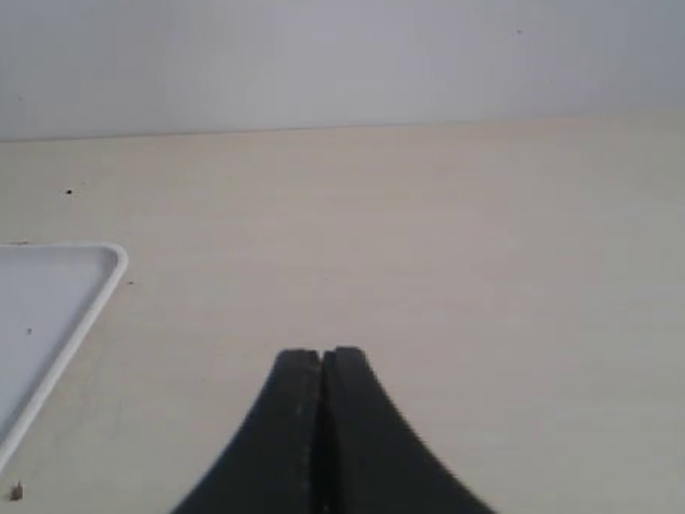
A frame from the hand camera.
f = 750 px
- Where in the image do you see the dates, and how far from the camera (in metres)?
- The camera can't see the dates from here.
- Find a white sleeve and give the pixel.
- I don't see a white sleeve.
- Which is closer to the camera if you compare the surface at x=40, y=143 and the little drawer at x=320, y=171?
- I can't tell, because I don't see any little drawer.
